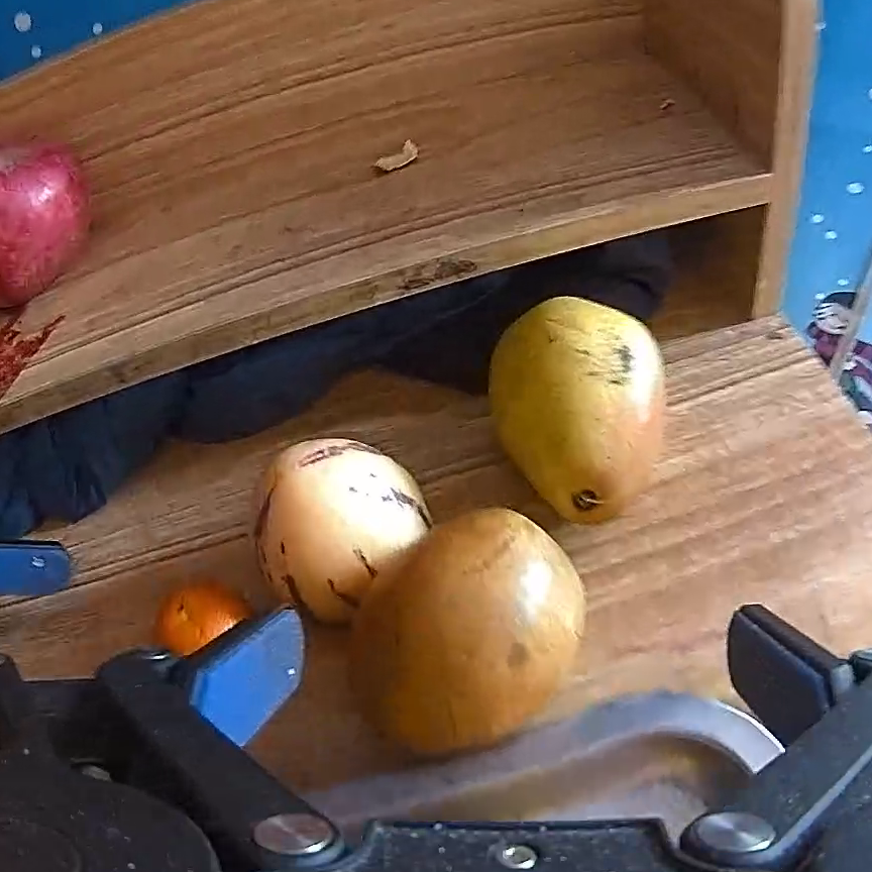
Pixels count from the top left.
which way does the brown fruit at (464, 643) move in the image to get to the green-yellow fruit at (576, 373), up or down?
up
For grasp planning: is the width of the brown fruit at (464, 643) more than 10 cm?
no
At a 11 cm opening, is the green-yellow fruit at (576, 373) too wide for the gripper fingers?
no
